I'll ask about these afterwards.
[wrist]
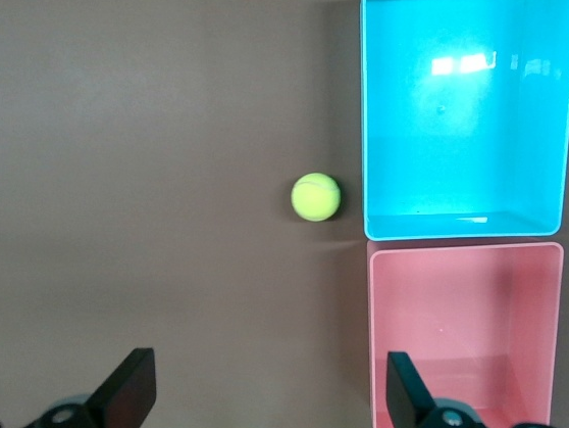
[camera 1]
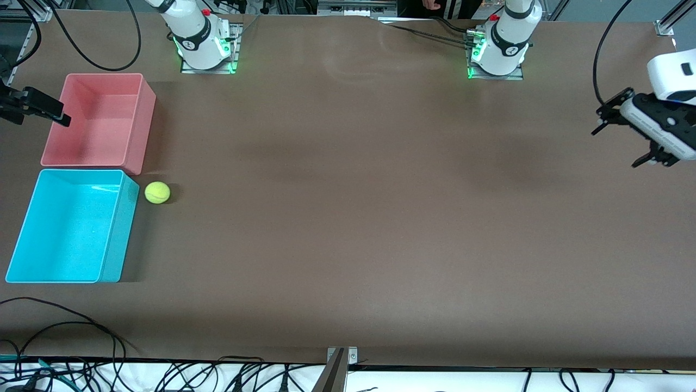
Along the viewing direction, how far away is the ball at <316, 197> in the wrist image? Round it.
About 0.53 meters from the camera.
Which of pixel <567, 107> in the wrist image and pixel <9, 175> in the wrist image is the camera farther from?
That's pixel <9, 175> in the wrist image.
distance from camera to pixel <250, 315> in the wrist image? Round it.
The depth is 0.63 meters.
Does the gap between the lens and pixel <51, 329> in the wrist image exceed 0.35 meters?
Yes.
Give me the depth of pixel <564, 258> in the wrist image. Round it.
Around 0.57 meters.
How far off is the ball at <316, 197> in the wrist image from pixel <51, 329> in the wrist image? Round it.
Estimated: 0.49 meters.
